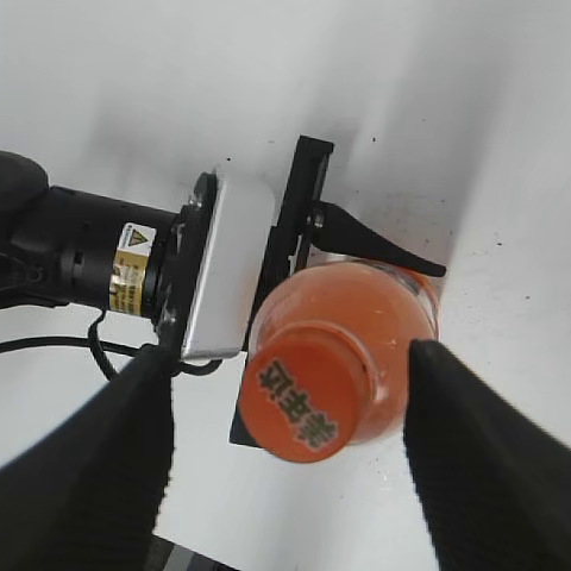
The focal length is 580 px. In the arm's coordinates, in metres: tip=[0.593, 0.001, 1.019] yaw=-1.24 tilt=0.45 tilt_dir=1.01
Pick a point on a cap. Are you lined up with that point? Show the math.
Cap: pixel (308, 403)
Going straight down, the gripper lands at: (302, 374)
Offset right in the picture: about 0.001 m
Offset up in the picture: about -0.007 m
Picture right, in the arm's axes = (cos(yaw), sin(yaw)) = (cos(-1.24), sin(-1.24)) = (0.325, -0.946)
Picture up, in the arm's axes = (-sin(yaw), cos(yaw)) = (0.946, 0.325)
Move = offset right * picture right + offset up * picture up = 0.001 * (0.325, -0.946) + (-0.007) * (0.946, 0.325) = (-0.006, -0.003) m
Goal = tip + move = (0.593, 0.001) + (-0.006, -0.003) = (0.587, -0.002) m
Distance to move = sqrt((-0.006)^2 + (-0.003)^2) = 0.007 m
Lined up (within 0.02 m)? 0.007 < 0.02, so yes
